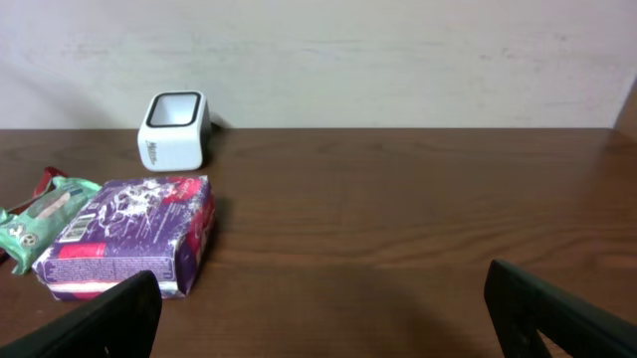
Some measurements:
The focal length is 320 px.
Q: The mint-green pouch: nearer than 90cm to the end effector's fingertips? (yes/no)
A: Yes.
Q: The purple package: nearer than 60cm to the end effector's fingertips? (yes/no)
A: Yes.
